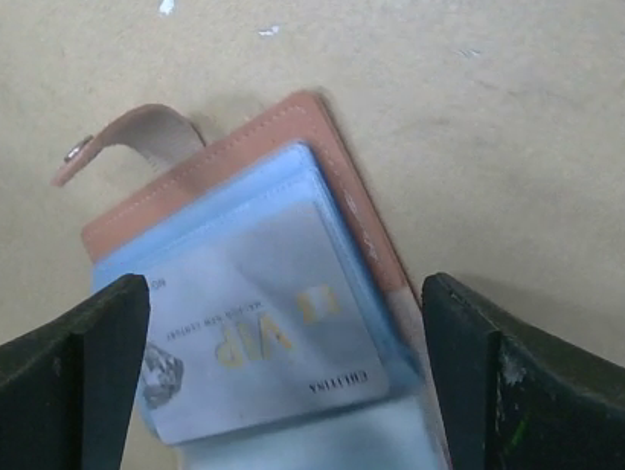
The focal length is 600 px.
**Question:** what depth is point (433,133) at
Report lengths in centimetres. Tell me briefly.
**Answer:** About 14.8 cm.

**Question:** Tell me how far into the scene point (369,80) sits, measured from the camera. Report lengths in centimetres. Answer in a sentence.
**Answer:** Point (369,80) sits about 15.2 cm away.

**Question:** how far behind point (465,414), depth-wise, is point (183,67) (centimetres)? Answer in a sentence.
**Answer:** It's 6.0 cm deeper.

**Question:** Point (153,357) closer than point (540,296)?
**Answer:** No.

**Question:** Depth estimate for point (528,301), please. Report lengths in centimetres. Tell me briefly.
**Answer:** 14.6 cm or so.

